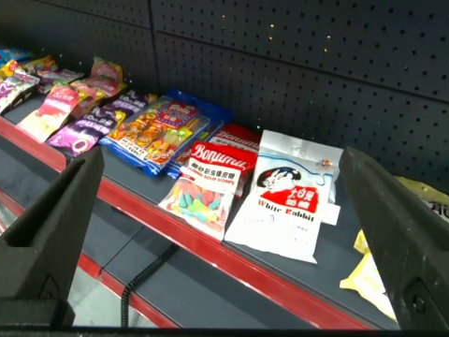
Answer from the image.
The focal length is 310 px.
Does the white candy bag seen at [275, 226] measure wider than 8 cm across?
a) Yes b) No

a)

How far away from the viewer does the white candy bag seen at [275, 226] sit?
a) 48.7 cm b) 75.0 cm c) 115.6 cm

a)

